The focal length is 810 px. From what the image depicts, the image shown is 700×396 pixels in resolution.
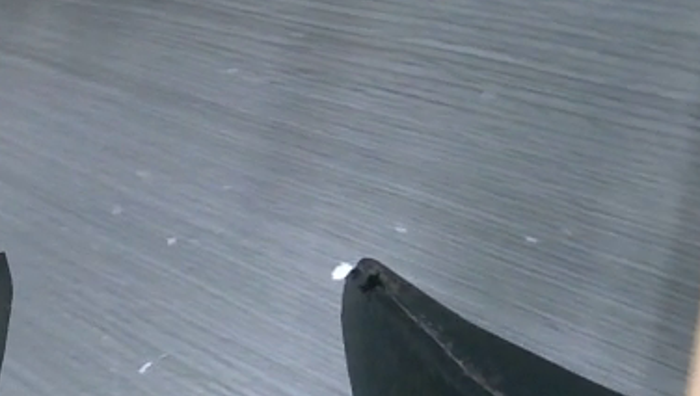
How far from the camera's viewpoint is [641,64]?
272 millimetres

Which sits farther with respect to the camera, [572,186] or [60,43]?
[60,43]

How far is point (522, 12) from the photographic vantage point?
0.287 m

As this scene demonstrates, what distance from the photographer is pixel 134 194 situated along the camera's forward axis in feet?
1.162

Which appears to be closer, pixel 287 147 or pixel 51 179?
pixel 287 147

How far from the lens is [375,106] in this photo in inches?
12.13

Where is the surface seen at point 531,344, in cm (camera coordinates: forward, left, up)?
(28.2, -5.7, -4.8)

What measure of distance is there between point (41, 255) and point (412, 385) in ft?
1.017

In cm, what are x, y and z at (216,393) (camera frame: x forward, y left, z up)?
(33.2, 5.6, -8.1)

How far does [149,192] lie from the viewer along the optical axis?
0.351m

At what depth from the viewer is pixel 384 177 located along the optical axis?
1.003 ft

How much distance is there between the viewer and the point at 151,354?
13.62 inches

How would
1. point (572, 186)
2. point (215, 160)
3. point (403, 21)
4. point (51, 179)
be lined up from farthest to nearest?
point (51, 179) → point (215, 160) → point (403, 21) → point (572, 186)

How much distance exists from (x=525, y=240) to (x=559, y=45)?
6.5cm

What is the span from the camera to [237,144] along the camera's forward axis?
1.092 ft

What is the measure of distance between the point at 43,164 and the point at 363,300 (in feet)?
0.947

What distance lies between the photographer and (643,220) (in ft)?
0.887

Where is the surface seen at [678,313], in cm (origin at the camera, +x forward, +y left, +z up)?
(26.5, -9.6, -3.4)

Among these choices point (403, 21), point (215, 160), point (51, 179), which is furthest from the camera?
point (51, 179)

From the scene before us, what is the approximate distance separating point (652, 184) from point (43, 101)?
0.271 metres

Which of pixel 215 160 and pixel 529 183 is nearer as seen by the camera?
pixel 529 183

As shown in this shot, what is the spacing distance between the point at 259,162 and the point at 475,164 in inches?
3.41

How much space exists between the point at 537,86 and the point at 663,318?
0.270ft
